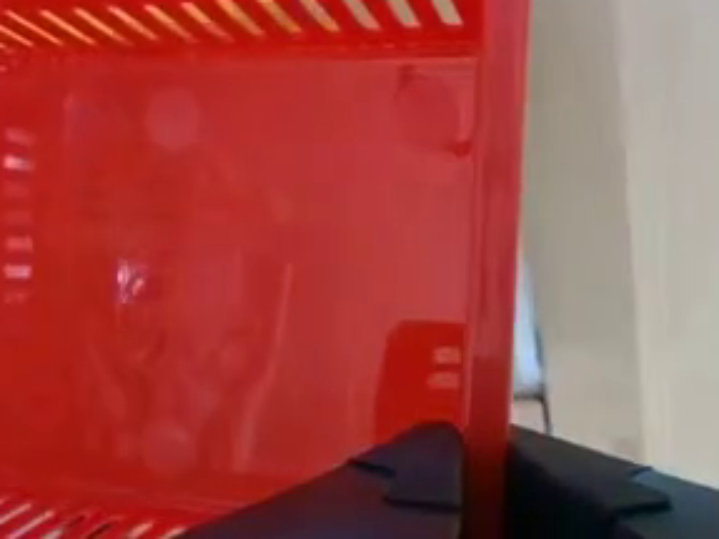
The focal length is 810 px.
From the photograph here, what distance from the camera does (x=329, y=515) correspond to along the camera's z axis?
0.206ft

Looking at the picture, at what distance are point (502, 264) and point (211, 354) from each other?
0.468 feet

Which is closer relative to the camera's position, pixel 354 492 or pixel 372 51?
pixel 354 492

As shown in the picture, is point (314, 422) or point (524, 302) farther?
point (524, 302)

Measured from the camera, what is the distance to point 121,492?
22.9 centimetres

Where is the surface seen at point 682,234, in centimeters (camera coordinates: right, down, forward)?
(12.3, -1.3, 30.5)

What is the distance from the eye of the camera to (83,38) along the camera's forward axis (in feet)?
0.709

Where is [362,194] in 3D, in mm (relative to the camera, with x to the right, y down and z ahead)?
(1, -19, 208)

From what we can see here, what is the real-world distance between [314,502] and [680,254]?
27.3cm

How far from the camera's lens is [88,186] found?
23.3 centimetres

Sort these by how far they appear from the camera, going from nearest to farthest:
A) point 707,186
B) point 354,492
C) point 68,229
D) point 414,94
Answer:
point 354,492 → point 414,94 → point 68,229 → point 707,186

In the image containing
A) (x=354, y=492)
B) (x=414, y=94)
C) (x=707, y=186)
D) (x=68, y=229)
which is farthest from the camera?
(x=707, y=186)

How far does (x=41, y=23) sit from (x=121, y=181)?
0.145 ft

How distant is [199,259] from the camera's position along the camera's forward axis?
22.3 cm

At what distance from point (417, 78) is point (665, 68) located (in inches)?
5.08

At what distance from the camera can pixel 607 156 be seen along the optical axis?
300 mm

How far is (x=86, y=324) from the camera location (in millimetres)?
234

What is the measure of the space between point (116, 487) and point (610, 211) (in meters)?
0.200

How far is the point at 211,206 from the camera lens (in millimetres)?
221

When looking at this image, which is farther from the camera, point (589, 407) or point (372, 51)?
point (589, 407)

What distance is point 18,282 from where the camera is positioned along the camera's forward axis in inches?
9.47

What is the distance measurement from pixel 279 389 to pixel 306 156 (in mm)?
61

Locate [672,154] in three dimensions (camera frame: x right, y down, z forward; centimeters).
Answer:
(11.5, -4.2, 29.6)
